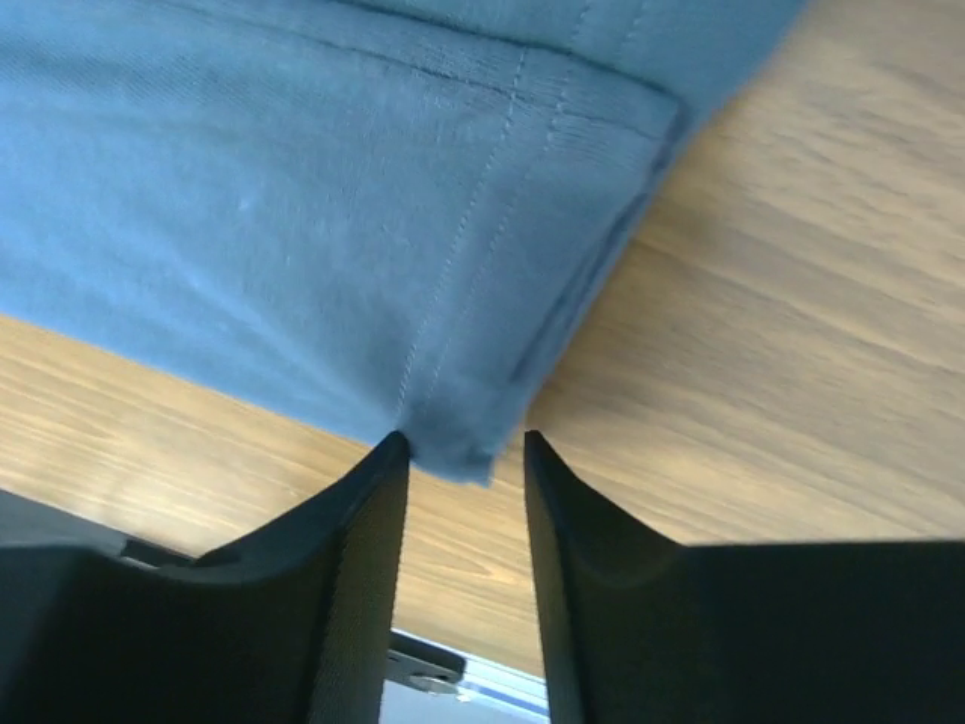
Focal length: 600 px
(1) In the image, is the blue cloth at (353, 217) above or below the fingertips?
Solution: above
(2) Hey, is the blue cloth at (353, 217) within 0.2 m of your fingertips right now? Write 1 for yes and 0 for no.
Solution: 1
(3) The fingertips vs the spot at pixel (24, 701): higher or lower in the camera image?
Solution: higher
